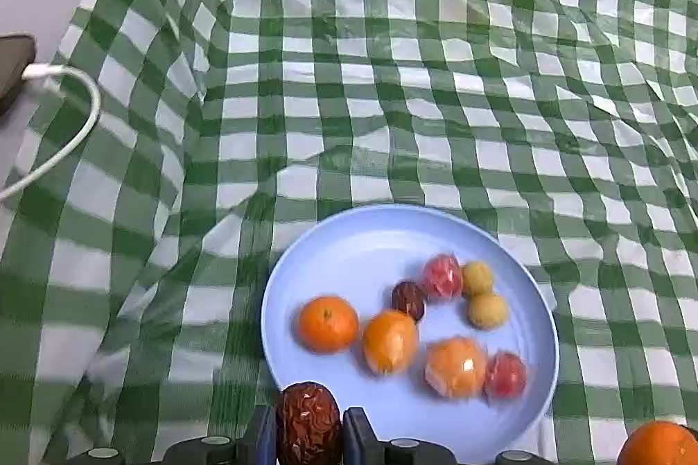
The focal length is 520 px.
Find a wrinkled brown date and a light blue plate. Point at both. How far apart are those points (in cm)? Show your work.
Wrinkled brown date: at (310, 432), depth ≈ 13.3 cm
Light blue plate: at (355, 254), depth ≈ 36.7 cm
Difference across the image ≈ 7.2 cm
Depth difference = 36.7 − 13.3 = 23.4 cm
Total distance = √(difference across the image² + depth difference²) = √(7.2² + 23.4²) = 24.5 cm
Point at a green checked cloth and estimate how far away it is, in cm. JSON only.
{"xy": [610, 48], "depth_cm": 52.8}
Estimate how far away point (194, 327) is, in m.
0.333
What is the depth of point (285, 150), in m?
0.432
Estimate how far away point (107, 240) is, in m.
0.280
